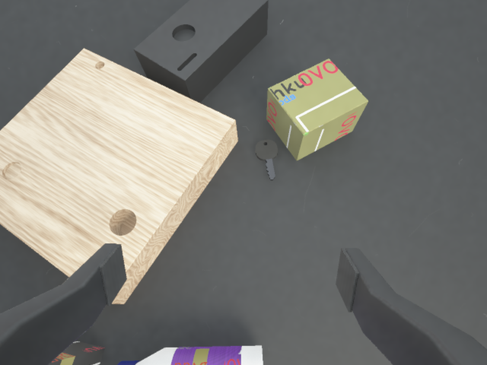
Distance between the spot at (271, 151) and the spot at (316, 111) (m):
0.062
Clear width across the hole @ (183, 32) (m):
0.026
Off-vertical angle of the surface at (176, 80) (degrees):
1
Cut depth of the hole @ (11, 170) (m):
0.004
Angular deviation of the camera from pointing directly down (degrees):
24
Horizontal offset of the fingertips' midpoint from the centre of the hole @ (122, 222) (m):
0.114
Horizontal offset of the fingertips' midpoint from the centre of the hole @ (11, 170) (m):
0.243
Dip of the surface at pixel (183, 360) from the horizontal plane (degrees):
48
